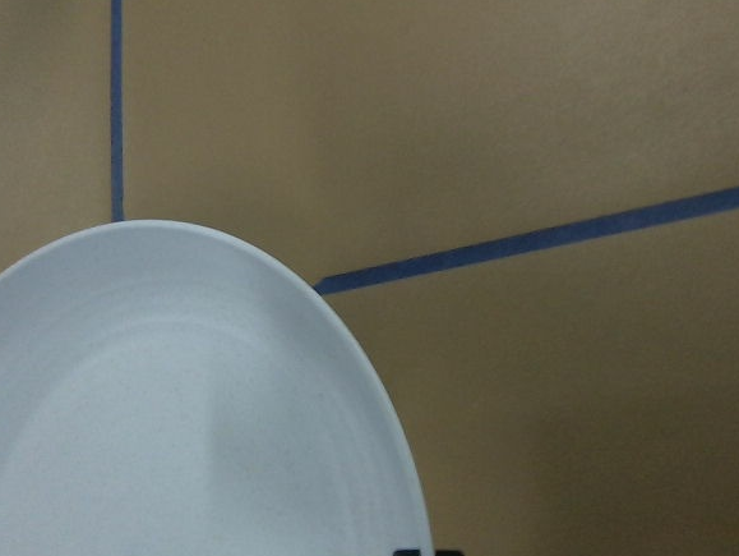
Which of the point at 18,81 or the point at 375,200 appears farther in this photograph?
the point at 18,81

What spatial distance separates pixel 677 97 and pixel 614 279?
0.09 m

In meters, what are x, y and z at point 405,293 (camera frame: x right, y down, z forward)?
(0.019, 0.008, 0.307)

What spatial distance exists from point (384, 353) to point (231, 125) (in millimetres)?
178

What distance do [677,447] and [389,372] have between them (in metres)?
0.13

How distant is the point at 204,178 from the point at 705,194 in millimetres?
278

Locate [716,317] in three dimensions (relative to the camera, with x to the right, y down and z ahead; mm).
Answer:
(151, 17, 254)

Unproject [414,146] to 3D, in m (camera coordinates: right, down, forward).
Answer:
(0.025, -0.072, 0.322)

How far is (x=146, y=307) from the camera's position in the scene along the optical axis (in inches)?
8.71

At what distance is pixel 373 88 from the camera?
33.9 cm

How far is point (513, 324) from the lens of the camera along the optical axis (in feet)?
0.94

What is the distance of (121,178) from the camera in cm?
39.7

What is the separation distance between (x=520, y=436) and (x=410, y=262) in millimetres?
101

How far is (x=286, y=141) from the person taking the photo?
0.35m

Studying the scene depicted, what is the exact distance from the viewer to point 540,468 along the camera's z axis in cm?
26.9

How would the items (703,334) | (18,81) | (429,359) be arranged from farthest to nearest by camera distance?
(18,81), (429,359), (703,334)

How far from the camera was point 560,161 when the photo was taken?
0.956 ft

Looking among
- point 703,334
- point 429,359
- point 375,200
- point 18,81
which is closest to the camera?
point 703,334

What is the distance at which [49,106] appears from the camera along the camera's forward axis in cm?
43.9

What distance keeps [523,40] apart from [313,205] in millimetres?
145

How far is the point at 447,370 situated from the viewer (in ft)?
0.96

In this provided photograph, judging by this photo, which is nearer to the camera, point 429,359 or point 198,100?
point 429,359

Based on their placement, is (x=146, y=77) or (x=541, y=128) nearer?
(x=541, y=128)
